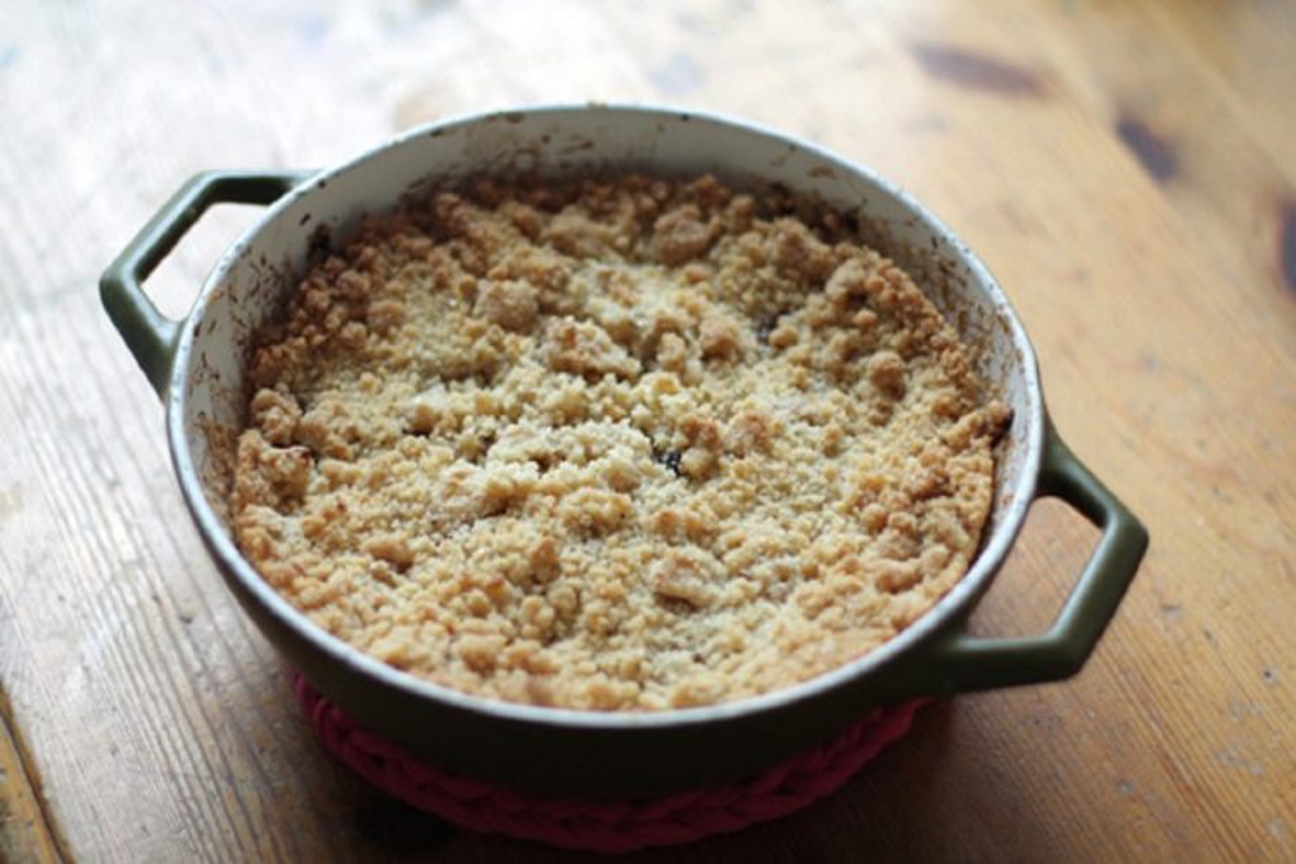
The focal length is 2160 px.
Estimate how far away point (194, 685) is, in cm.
63.5
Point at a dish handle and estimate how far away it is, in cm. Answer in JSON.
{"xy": [1077, 610], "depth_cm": 56.5}
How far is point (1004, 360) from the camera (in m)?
0.637
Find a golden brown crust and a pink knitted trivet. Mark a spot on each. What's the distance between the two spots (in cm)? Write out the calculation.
Golden brown crust: pixel (610, 446), depth: about 64.2 cm
Pink knitted trivet: pixel (605, 814), depth: about 57.7 cm
Offset across the image: about 9.8 cm
Depth offset = 64.2 - 57.7 = 6.5 cm
Straight-line distance = sqrt(offset across the image^2 + depth offset^2) = sqrt(9.8^2 + 6.5^2) = 11.8 cm
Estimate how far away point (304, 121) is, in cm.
81.8
